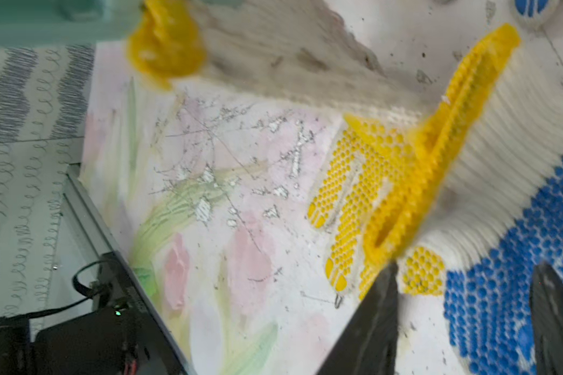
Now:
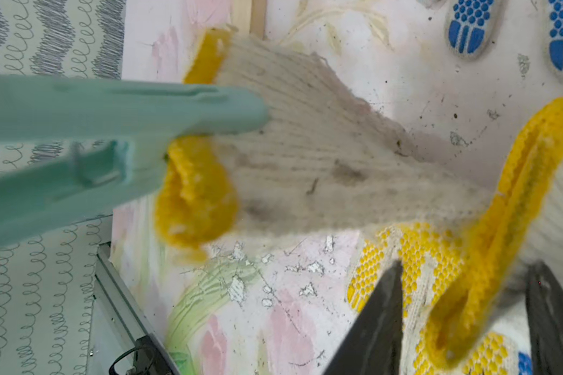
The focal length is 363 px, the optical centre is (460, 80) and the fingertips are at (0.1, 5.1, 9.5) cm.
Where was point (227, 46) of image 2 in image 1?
out of view
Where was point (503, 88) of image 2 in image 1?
[469, 31]
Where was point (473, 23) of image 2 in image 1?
out of view
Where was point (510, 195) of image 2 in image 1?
[455, 100]
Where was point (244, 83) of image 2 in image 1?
out of view
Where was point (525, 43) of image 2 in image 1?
out of view
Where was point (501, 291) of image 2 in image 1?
[442, 187]
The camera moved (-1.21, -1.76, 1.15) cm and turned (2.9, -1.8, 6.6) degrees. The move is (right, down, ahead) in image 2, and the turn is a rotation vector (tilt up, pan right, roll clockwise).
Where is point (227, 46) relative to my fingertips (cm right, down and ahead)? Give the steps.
In image 1: out of view, so can't triangulate
Depth by eye: about 9.8 cm
Right of the camera = (x - centre x) * depth / focal length = (227 - 460) * 9.8 / 363 = -6.3 cm
Down from the camera = (y - centre y) * depth / focal length = (46 - 80) * 9.8 / 363 = -0.9 cm
Offset = (right, down, depth) - fingertips = (-6.3, -0.9, 9.8) - (0.1, 5.1, 9.5) = (-6.4, -6.0, 0.3) cm
If I closed now, would that point be between the fingertips? no
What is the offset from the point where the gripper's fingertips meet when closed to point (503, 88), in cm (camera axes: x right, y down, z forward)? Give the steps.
In image 1: (469, 31)
Lens distortion: small, but non-square pixels can throw off triangulation
Depth by eye: about 16.8 cm
Right of the camera = (x - centre x) * depth / focal length = (503 - 460) * 16.8 / 363 = 2.0 cm
Down from the camera = (y - centre y) * depth / focal length = (88 - 80) * 16.8 / 363 = 0.4 cm
Offset = (right, down, depth) - fingertips = (2.0, 0.4, 16.8) - (0.1, 5.1, 9.5) = (1.9, -4.7, 7.3) cm
If I closed now, would that point be between the fingertips? no
